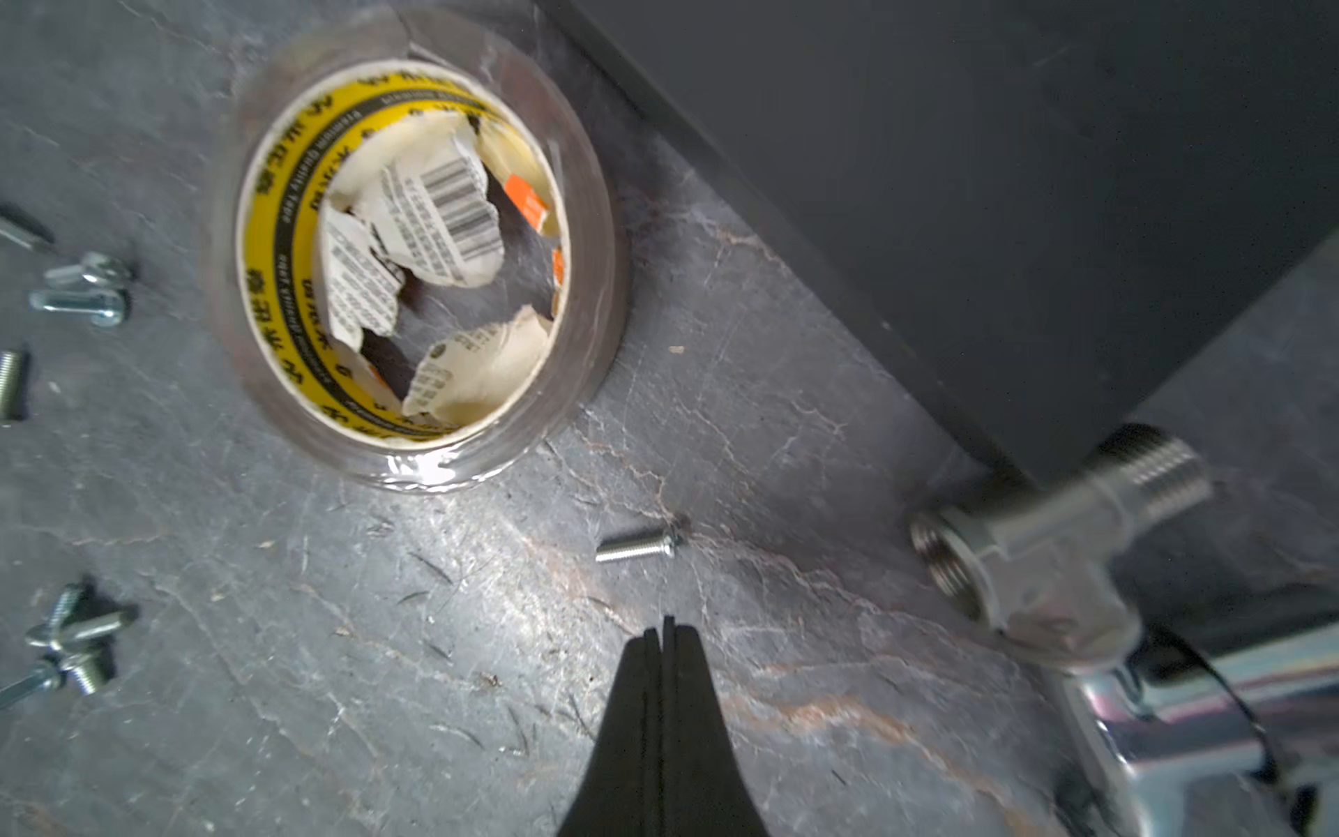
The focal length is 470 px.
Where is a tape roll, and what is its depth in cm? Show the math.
Position in the image: (392, 65)
Endpoints: (299, 40), (518, 456)
Apparent span = √((518 − 299)² + (456 − 40)²) = 470 px
Physical span ≈ 10.0 cm
Depth = focal length × physical span ÷ apparent span = 470 × 10.0 ÷ 470 = 10.0 cm
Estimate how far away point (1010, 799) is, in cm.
12.3
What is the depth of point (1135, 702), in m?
0.099
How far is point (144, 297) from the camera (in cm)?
13.7
